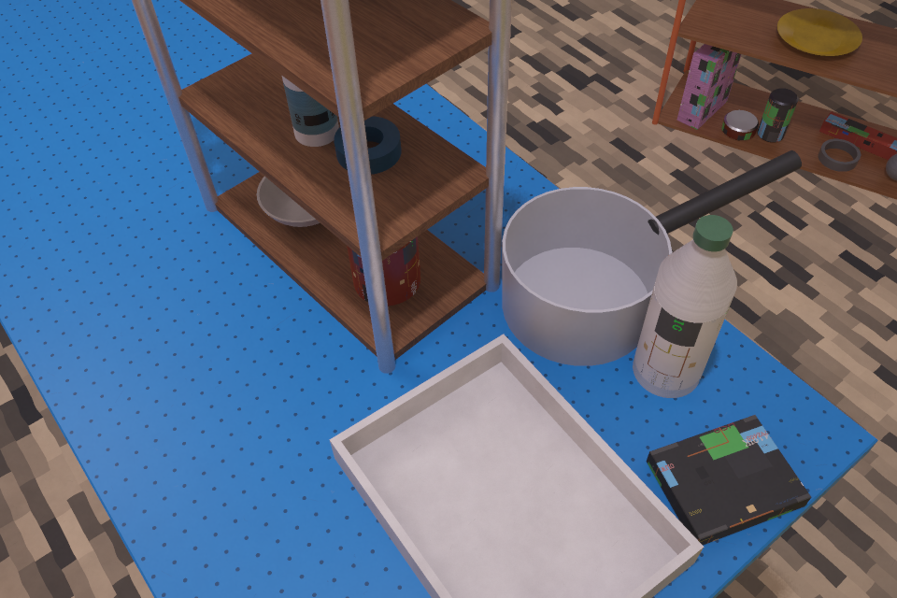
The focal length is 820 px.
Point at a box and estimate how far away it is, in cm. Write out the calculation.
Pixel: (727, 479)
Edges: (669, 501), (783, 457)
Span in the image = √((783 − 669)² + (501 − 457)²) = 122 px
Physical span ≈ 11.8 cm
Depth = focal length × physical span ÷ span in the image = 820 × 11.8 ÷ 122 = 79.3 cm
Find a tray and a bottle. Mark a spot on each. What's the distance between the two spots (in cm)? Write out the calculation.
Tray: pixel (509, 490), depth ≈ 76.5 cm
Bottle: pixel (686, 311), depth ≈ 71.8 cm
Gap in the image plane ≈ 22.5 cm
Depth gap = 76.5 − 71.8 = 4.7 cm
Distance = √(gap in the image plane² + depth gap²) = √(22.5² + 4.7²) = 23.0 cm
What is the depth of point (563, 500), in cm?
75.7
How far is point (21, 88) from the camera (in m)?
1.16
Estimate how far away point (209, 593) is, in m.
0.71
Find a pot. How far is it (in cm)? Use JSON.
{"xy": [598, 264], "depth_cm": 93.2}
